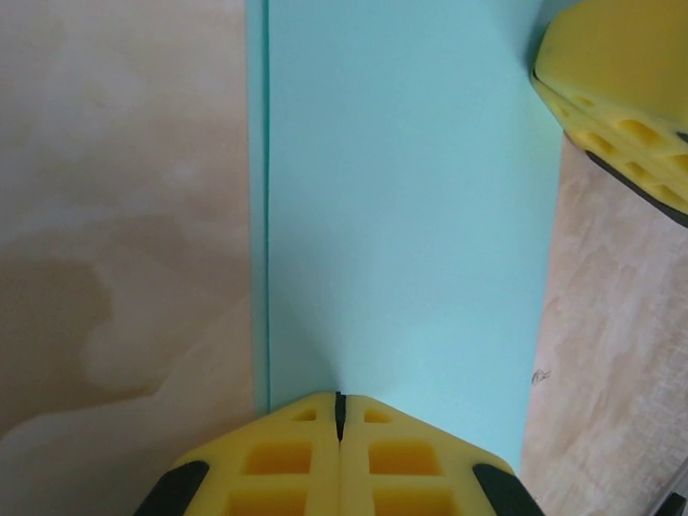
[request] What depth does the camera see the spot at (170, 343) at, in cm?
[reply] around 6.8 cm
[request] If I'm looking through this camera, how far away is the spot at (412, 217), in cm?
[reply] around 9.6 cm
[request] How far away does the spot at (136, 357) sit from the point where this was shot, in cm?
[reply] around 6.6 cm
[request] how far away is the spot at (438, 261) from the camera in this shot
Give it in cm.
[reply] around 10.5 cm
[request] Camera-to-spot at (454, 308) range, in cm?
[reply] around 11.4 cm
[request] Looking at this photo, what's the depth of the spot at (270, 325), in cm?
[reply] around 8.0 cm
